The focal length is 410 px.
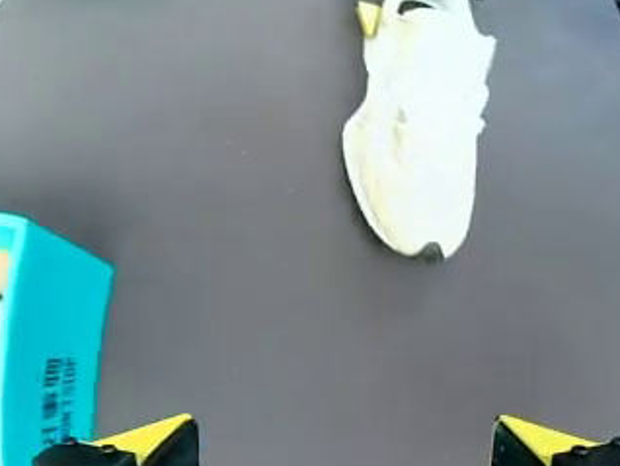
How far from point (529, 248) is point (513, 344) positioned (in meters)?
0.097

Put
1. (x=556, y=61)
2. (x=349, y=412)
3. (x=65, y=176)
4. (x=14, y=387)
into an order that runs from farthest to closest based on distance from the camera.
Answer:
(x=556, y=61), (x=65, y=176), (x=349, y=412), (x=14, y=387)

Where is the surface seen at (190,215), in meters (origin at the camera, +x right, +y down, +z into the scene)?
(-0.104, -0.016, 0.348)

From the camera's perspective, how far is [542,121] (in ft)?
1.350

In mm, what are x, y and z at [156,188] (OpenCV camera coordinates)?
(-138, -42, 352)

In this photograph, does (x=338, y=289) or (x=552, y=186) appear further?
(x=552, y=186)

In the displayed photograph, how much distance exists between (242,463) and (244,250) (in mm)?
178

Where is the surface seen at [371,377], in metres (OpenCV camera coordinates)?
(0.050, 0.120, 0.326)

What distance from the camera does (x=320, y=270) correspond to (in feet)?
1.134

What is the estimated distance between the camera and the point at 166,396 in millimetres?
307

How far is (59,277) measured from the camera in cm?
23.8

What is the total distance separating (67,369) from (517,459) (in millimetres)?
286

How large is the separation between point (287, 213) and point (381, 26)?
0.196 meters

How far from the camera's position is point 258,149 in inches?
14.54

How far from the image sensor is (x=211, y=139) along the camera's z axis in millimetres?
368

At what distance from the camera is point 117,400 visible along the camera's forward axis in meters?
0.302

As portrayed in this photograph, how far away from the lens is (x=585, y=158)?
406 mm

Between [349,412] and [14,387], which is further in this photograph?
[349,412]

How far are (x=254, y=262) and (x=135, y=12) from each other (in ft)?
1.091

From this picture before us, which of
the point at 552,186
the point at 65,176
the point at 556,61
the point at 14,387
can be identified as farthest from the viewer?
the point at 556,61

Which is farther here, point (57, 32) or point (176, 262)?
point (57, 32)

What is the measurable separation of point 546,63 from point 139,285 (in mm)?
533

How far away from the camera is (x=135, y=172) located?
354 mm
